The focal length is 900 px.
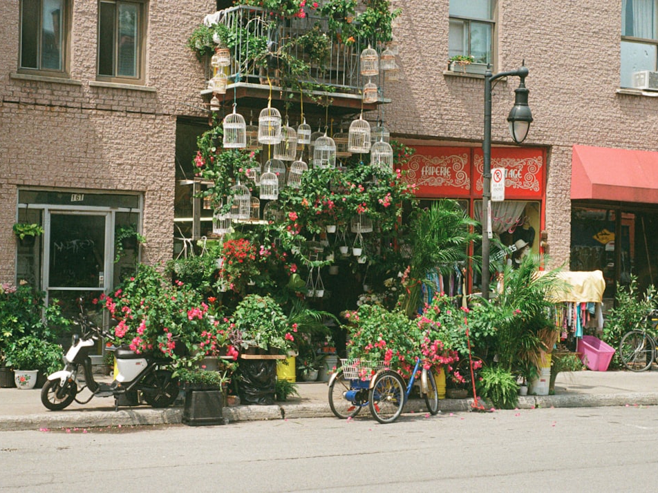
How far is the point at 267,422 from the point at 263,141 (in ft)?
14.9

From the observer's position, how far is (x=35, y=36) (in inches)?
543

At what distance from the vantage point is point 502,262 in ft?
56.6

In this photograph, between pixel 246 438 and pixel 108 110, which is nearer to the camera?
pixel 246 438

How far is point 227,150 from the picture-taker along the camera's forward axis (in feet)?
45.9

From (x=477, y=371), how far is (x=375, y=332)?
213cm

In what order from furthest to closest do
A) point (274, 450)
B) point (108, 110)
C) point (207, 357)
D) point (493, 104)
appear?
point (493, 104)
point (108, 110)
point (207, 357)
point (274, 450)

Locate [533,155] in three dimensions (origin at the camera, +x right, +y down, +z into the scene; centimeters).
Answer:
(398, -178, 1750)

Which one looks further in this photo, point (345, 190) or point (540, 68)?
point (540, 68)

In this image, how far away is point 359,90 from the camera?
1504cm

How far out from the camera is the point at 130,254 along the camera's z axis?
14.2 metres

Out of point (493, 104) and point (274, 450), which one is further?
point (493, 104)

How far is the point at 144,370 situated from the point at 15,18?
608cm

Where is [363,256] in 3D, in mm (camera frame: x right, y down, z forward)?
(561, 164, 14705)

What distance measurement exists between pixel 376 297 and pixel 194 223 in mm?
3244

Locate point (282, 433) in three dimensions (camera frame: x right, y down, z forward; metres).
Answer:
(-0.54, 2.15, 10.30)

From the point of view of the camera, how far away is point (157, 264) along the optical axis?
46.7 feet

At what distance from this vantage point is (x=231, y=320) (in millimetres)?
12097

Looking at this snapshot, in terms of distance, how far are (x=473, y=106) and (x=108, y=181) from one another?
22.8 feet

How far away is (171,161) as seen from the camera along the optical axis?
14467 mm

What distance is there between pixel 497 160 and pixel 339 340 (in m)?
4.84

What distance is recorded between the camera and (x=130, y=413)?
10.7 meters

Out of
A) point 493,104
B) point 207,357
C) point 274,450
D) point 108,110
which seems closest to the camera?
point 274,450
